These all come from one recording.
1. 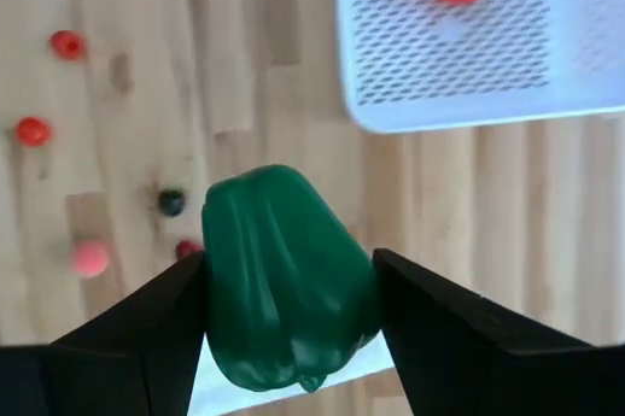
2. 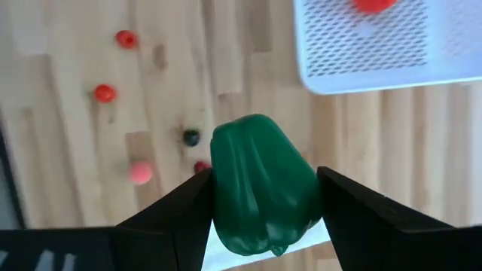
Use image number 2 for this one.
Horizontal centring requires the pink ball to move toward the right.
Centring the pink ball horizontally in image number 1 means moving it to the right.
